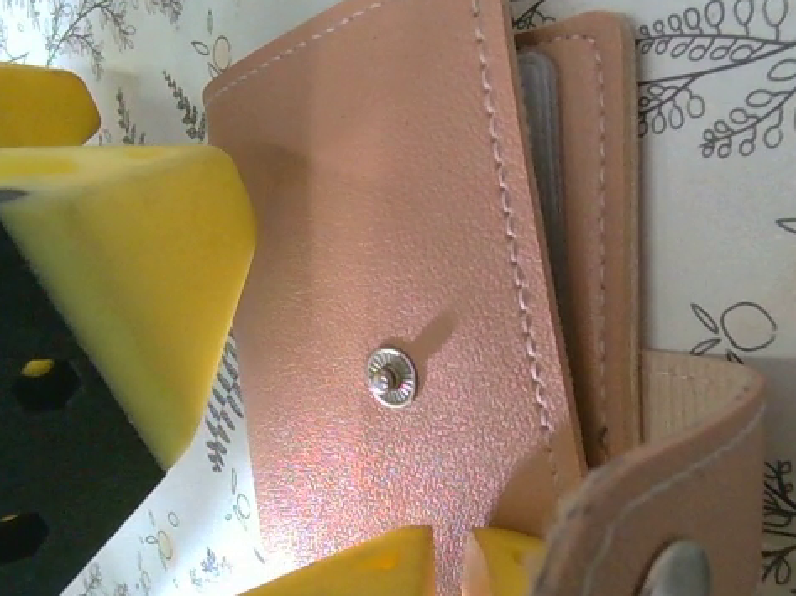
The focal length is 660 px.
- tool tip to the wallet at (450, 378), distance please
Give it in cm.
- 2.8 cm
